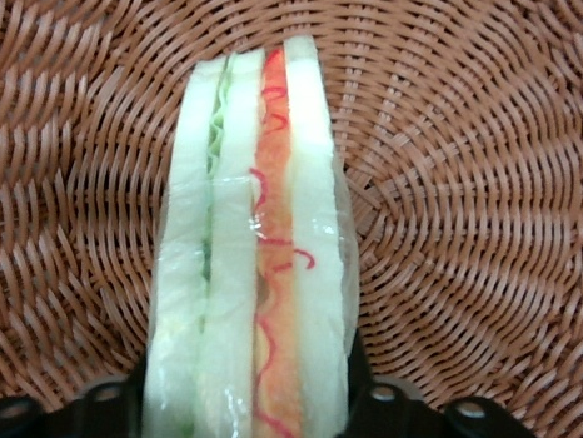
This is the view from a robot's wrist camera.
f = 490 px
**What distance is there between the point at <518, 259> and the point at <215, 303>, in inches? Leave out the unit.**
5.4

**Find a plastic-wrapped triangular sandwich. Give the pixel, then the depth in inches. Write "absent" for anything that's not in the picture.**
<250, 289>, 5.1 in

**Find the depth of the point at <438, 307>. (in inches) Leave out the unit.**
8.2

